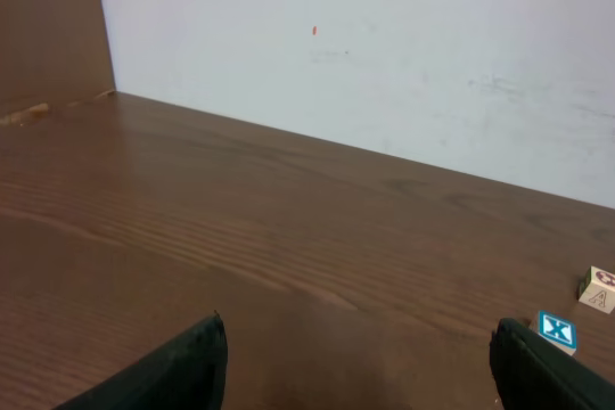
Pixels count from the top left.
Q1. How far does the arm still need to advance before the fingertips are even with the blue-faced cube? No need to be exact. Answer in a sentence.
A1. The forward distance from the fingertips along the tool axis to the blue-faced cube is 6 inches.

Q2. Does the blue-faced cube appear on the left or right relative to the tool tip? Answer in a sentence.
A2. Relative to the gripper, the blue-faced cube is on the right.

